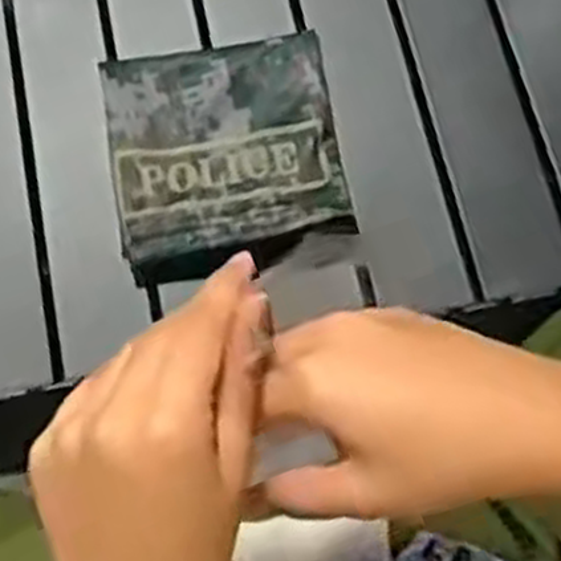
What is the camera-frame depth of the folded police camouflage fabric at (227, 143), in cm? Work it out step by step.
Opposite edges: (112, 186), (338, 141)
Physical span across the line of sight: about 13.0 cm
Apparent span = sqrt((338 - 112)^2 + (186 - 141)^2) = 230 px
Focal length: about 1010 px
Depth = focal length * physical span / apparent span = 1010 * 13.0 / 230 = 57.1 cm
